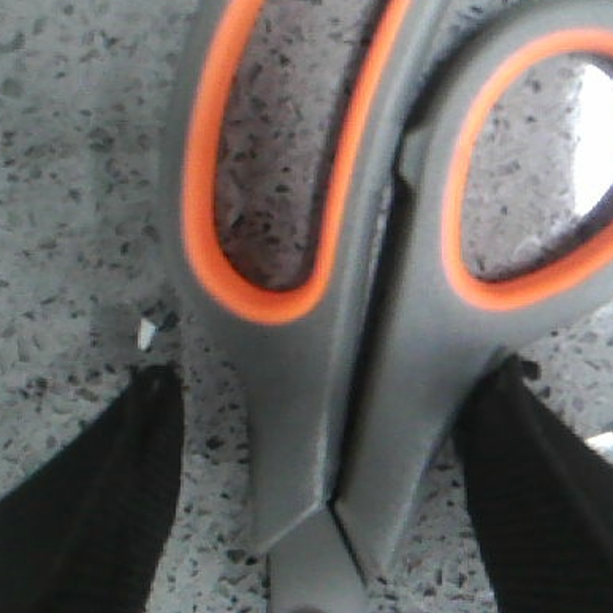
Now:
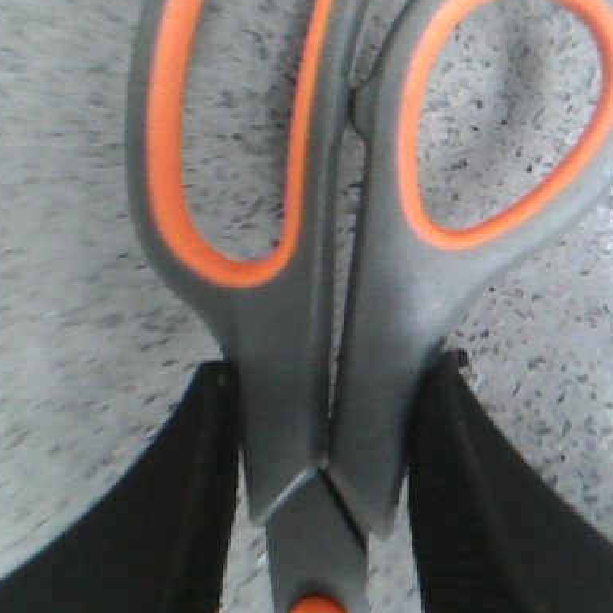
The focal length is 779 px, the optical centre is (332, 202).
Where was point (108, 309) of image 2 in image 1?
[34, 375]
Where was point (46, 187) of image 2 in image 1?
out of view
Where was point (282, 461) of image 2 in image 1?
moved
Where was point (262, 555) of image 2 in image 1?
out of view
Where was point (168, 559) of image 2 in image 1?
on the gripper
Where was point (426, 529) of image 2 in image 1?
on the gripper
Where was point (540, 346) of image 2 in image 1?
out of view
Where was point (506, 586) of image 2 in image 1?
on the gripper
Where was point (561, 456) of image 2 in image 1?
out of view
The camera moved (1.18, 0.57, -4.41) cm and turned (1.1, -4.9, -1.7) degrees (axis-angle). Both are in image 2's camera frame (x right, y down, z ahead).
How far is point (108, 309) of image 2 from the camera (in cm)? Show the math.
Match in image 1: (34, 375)
Lens distortion: small
Corrected for the turn = (34, 375) rotated by (-1.1, 4.9, 1.7) degrees = (102, 378)
Shift in y = 378 - 309 = 69 px
Pixels from centre = 378 - 202 = 176 px
Depth = (focal length × move down - pixels from centre × move ahead) / shift = (779 × 0.57 - 176 × (-4.41)) / 69 = (444.03 - (-776.16)) / 69 = 1220.19 / 69 = 17.7 cm
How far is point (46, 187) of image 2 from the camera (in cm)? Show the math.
Match in image 1: out of view, so can't triangulate
Estimated depth ≈ 17.8 cm
